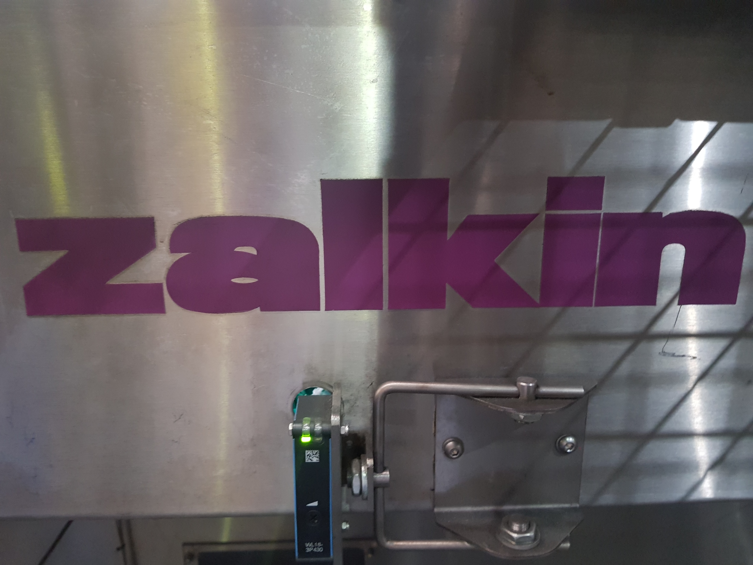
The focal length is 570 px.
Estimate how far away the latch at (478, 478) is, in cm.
26.6
